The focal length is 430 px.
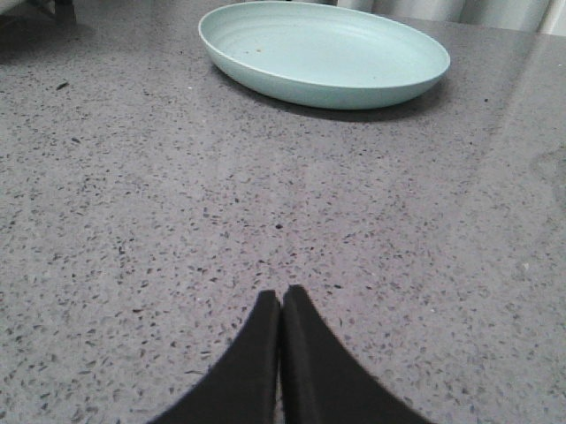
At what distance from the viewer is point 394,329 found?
170 mm

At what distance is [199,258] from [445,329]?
4.12 inches

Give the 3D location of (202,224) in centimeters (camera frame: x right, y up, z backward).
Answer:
(-4.0, -1.0, -20.3)

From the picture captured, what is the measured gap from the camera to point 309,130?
0.950ft

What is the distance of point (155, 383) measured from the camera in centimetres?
14.1

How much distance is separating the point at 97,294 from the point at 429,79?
25.8 cm

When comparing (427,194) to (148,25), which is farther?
(148,25)

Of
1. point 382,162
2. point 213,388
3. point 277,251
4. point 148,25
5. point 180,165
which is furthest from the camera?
point 148,25

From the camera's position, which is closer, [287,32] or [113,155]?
[113,155]

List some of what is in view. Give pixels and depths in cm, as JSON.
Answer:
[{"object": "green plate", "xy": [323, 53], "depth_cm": 40.2}]

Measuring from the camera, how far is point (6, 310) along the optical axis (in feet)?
0.509

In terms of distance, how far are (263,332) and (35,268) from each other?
0.410 ft

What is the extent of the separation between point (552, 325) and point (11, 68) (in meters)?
0.360

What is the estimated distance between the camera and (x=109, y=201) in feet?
0.683

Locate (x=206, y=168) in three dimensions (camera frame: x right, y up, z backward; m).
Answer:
(-0.044, 0.019, -0.241)

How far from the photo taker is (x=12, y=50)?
33.2 centimetres

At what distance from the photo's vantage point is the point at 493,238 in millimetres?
222

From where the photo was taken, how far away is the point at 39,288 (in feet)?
0.539
